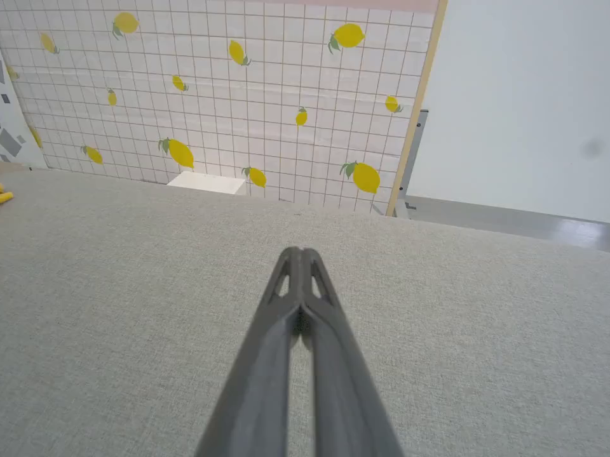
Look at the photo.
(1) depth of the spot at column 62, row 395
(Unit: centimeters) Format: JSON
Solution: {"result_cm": 20.8}
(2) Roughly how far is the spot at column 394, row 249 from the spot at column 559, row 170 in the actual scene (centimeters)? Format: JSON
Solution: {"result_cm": 96.7}
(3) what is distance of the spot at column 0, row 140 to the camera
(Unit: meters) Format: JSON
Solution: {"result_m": 1.107}
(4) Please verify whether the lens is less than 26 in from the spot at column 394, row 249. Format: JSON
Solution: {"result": true}
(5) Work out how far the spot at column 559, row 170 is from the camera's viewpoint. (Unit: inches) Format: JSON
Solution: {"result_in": 39.9}
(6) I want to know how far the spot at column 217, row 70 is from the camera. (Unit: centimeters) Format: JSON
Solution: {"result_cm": 84.4}
